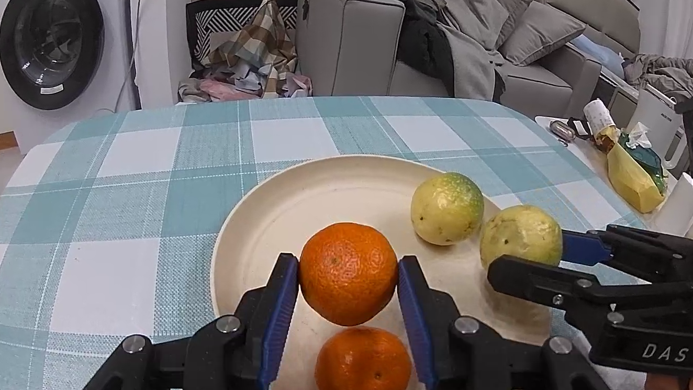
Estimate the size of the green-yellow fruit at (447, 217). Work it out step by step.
True size ≈ 4.4 cm
Edge pixels: (447, 173), (447, 244)
Size in pixels = 244 − 173 = 71 px
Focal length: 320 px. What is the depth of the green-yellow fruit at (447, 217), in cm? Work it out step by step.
Depth = focal length × true size ÷ size in pixels = 320 × 4.4 ÷ 71 = 19.8 cm
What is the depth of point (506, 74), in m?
1.042
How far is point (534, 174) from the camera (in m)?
0.313
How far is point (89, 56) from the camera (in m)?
0.698
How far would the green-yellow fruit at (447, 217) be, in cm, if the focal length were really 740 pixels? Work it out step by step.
Depth = focal length × true size ÷ size in pixels = 740 × 4.4 ÷ 71 = 45.9 cm
